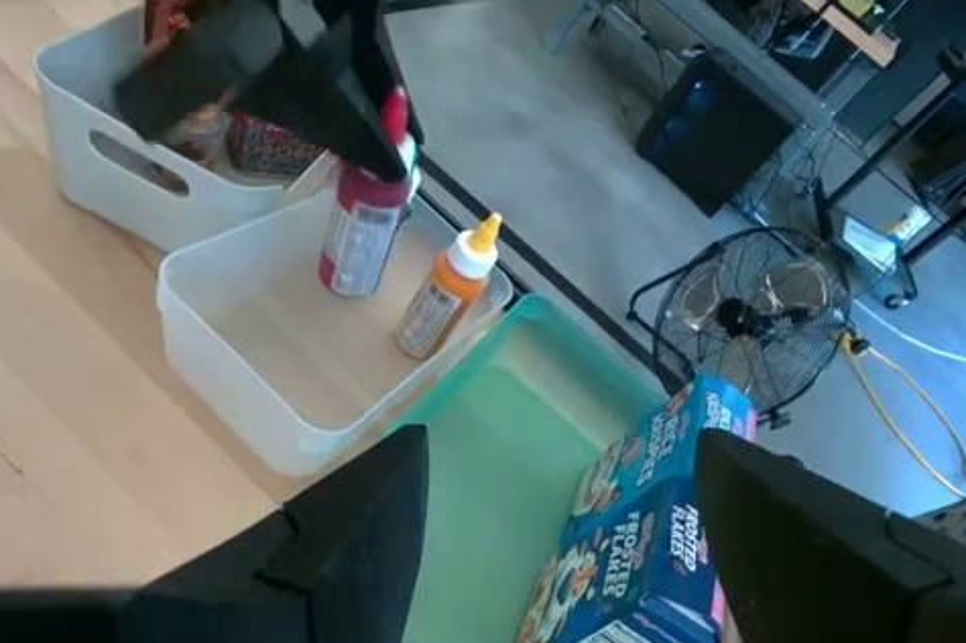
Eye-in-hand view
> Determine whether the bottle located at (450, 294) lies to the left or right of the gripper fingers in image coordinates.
left
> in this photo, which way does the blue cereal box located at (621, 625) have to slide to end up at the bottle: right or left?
left
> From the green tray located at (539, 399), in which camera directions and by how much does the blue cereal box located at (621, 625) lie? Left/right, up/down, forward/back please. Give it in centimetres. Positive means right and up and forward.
[+2.5, -7.9, -20.1]
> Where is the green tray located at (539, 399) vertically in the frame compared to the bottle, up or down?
down
